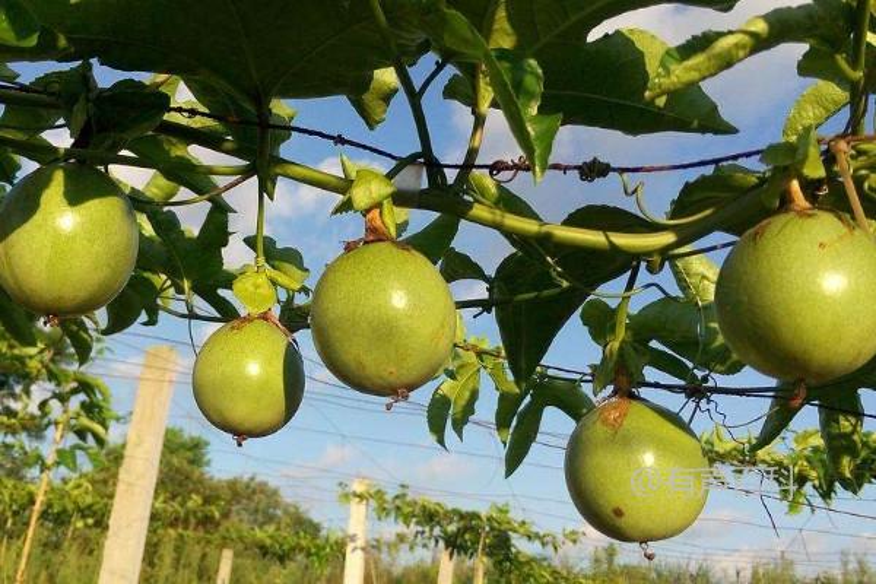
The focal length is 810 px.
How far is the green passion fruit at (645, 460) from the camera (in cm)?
40.1
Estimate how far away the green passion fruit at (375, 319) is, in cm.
34.2
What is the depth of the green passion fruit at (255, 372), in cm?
42.2
